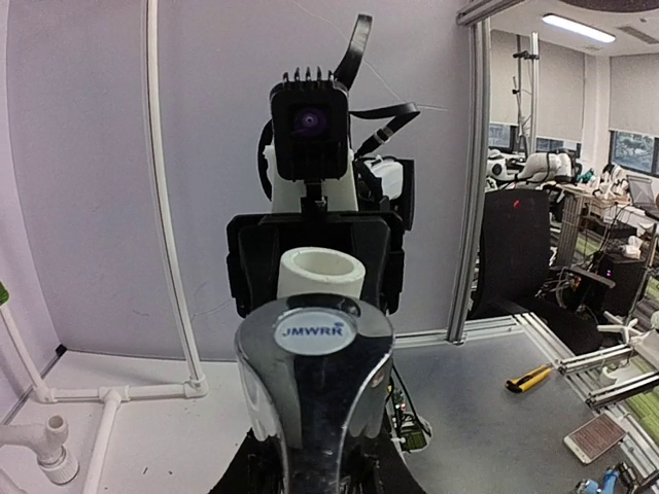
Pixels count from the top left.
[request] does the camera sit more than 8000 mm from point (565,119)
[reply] no
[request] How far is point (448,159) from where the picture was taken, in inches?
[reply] 25.9 in
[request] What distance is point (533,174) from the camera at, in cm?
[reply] 167.6 cm
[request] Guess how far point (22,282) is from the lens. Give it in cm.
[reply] 64.6 cm
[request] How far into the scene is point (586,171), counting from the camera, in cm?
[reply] 238.8 cm
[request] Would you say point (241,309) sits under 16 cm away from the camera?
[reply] no
